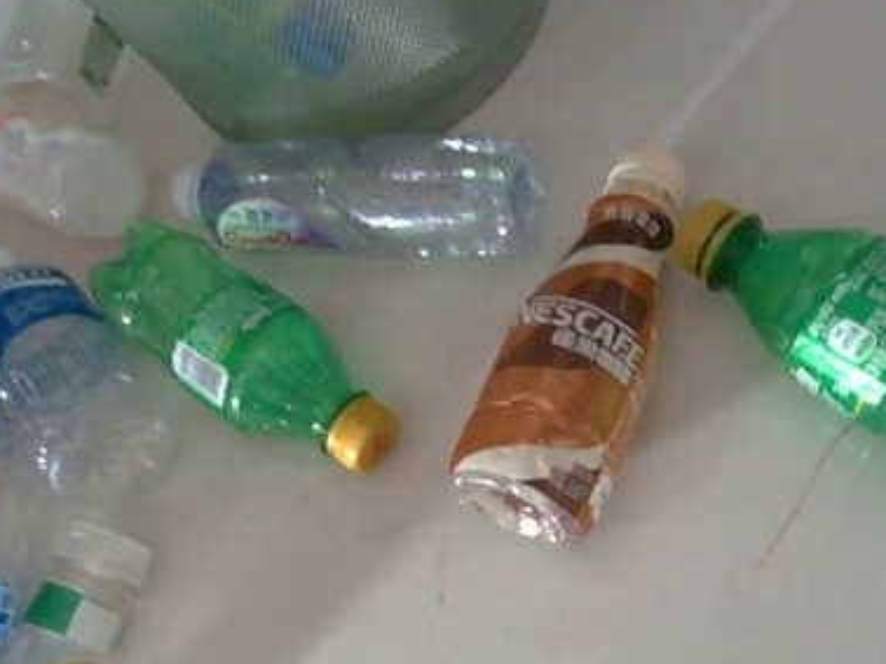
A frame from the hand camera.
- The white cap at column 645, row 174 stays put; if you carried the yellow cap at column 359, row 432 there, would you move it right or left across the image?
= right
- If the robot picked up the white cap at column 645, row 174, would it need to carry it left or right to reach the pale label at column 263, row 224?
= left
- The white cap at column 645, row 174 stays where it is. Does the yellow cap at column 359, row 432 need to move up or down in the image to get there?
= up
